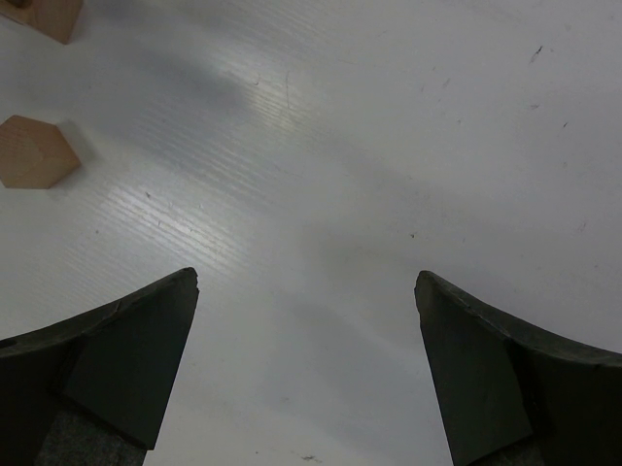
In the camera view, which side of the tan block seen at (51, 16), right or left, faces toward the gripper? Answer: Right
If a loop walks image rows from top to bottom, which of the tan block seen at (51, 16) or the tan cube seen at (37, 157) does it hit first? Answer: The tan block
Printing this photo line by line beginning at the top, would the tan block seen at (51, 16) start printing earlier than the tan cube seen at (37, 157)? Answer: Yes
